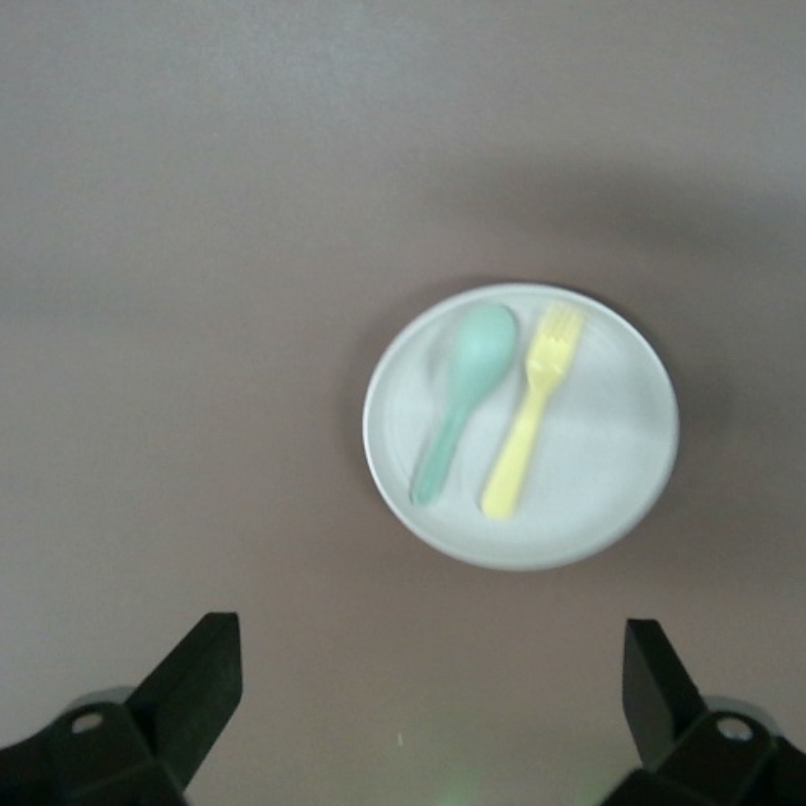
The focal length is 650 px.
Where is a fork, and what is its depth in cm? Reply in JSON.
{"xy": [553, 348], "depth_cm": 41.4}
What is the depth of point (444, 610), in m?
0.506
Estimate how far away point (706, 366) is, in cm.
42.3
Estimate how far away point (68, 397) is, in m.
0.443
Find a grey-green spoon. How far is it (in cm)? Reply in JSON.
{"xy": [486, 340], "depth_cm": 39.8}
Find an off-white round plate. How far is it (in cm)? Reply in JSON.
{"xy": [600, 469], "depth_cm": 45.2}
